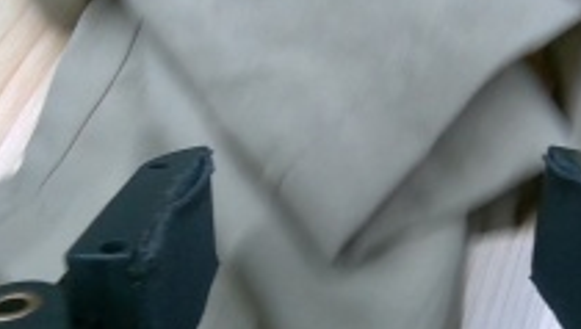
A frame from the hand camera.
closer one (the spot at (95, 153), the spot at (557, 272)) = spot at (557, 272)
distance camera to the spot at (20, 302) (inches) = 3
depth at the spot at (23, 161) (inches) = 7
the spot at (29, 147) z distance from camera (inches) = 7
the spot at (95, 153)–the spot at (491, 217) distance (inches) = 5
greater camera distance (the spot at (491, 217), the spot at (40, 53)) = spot at (40, 53)
